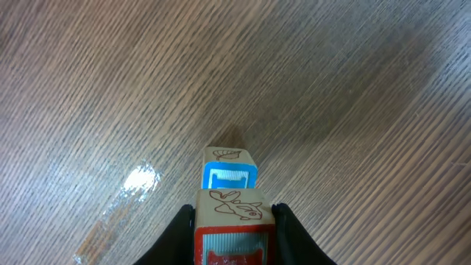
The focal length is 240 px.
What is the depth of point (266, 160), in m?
0.166
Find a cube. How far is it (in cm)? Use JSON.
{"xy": [234, 219], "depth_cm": 8.2}
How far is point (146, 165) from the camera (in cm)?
15.7
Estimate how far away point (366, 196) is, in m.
0.183
